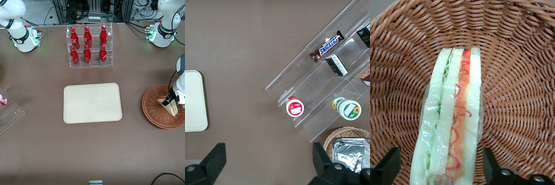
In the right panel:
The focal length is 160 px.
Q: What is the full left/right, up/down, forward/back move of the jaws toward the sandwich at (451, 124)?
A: 0.9 cm to the right, 3.7 cm up, 2.2 cm back
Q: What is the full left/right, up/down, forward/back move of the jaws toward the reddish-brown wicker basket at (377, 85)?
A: 8.6 cm to the left, 6.3 cm up, 5.5 cm forward
